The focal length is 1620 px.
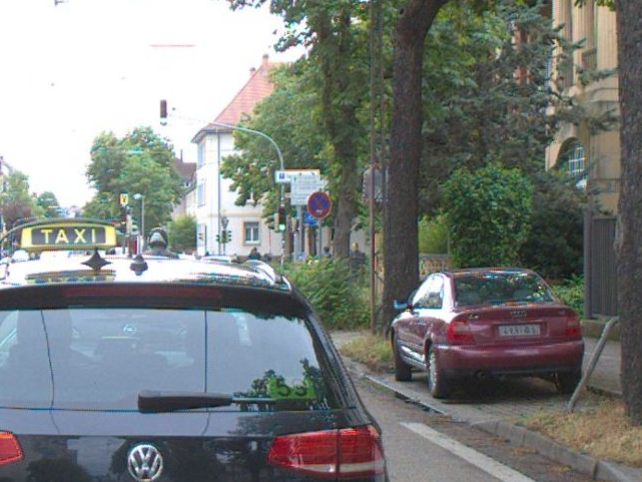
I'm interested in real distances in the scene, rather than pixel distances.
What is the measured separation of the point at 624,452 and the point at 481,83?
94.8 ft

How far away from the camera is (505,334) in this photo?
1824cm

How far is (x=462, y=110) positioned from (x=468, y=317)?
21606 millimetres

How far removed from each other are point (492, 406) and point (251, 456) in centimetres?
1306

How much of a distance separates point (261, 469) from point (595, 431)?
29.0 feet

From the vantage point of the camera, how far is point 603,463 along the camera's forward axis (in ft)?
40.5

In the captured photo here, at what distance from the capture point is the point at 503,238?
3646 cm

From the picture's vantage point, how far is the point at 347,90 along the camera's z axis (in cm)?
3262

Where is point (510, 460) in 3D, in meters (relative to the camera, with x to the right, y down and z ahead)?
(1.48, 1.65, 12.98)

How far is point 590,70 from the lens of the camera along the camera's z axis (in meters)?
40.5

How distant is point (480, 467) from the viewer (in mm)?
12489

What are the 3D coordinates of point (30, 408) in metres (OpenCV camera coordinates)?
(-0.88, 0.48, 4.84)

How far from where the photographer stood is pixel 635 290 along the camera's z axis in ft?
44.1

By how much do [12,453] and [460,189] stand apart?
3210cm

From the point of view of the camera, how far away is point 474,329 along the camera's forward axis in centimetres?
1827

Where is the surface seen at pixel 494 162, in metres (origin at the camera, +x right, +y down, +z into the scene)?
(3.91, -1.69, 37.54)

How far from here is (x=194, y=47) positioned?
5865 centimetres

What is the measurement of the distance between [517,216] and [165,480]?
105 ft
